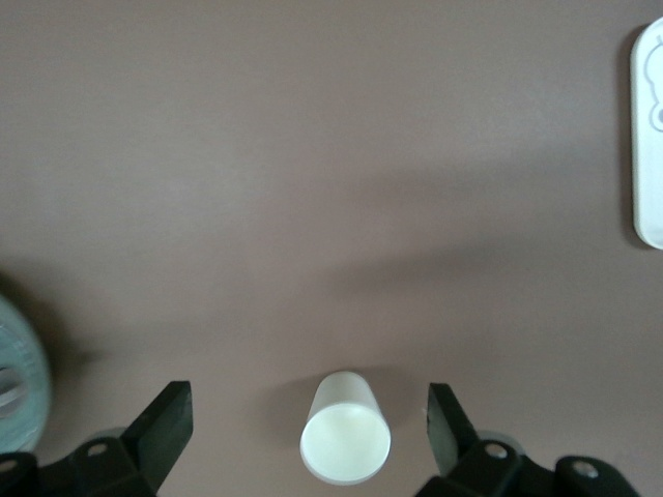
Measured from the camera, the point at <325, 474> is 0.347 m away.
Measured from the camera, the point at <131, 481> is 0.088 m away.
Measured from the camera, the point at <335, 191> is 0.394 m away.
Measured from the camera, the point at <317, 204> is 0.396 m away.
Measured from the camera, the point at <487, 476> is 0.096 m away.
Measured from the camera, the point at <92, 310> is 0.404 m away.
